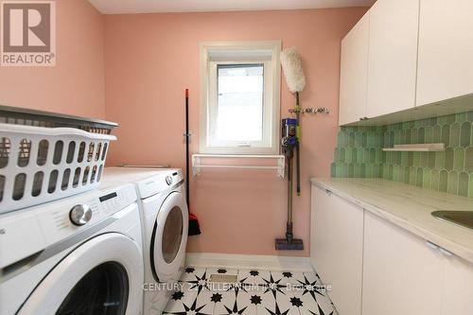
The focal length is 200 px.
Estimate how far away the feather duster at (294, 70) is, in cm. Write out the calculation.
Endpoints: (289, 47), (297, 92)
Actual span: about 36.0 cm
Apparent span = sqrt((297 - 289)^2 + (92 - 47)^2) = 46 px
Depth = focal length * actual span / apparent span = 200 * 36.0 / 46 = 156.5 cm
